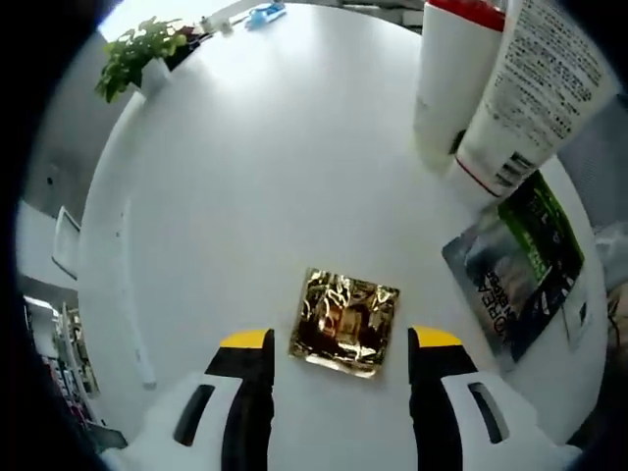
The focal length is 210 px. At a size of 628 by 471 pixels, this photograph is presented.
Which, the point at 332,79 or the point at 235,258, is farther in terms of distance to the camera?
the point at 332,79

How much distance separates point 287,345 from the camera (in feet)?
0.43

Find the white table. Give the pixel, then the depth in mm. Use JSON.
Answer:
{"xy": [246, 177], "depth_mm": 167}

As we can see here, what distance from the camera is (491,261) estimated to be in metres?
0.12

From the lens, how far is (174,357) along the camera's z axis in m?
0.14

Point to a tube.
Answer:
[535, 93]

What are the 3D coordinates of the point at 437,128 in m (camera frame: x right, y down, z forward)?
(0.066, -0.073, 0.107)

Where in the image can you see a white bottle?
(450, 79)

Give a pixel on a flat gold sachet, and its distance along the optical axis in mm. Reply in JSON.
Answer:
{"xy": [345, 321], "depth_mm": 127}

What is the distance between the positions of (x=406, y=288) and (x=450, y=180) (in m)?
0.08

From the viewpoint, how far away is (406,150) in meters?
0.15

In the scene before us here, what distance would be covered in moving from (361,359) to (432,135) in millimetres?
157

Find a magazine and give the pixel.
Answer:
(520,260)

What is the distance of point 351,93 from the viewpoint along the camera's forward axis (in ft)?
0.56

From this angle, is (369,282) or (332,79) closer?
(369,282)

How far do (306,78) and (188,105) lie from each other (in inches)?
9.20

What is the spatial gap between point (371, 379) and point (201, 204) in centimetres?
20.8

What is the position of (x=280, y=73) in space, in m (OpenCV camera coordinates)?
(-0.074, -0.228, 0.206)

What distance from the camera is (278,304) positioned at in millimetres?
138

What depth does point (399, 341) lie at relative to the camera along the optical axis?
12.0 cm

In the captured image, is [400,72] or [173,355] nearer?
[173,355]

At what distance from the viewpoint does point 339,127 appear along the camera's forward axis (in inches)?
6.44
